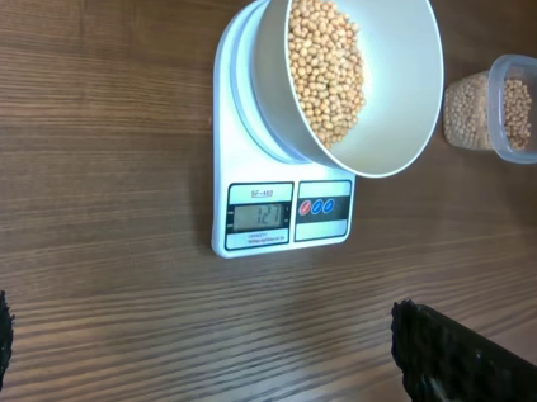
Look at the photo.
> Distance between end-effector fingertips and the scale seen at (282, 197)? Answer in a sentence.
The gap between the jaw tips and the scale is about 263 millimetres.
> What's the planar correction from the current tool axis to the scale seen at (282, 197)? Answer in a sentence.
The sideways and vertical offset from the gripper's axis to the scale seen at (282, 197) is 60 millimetres right and 99 millimetres down.
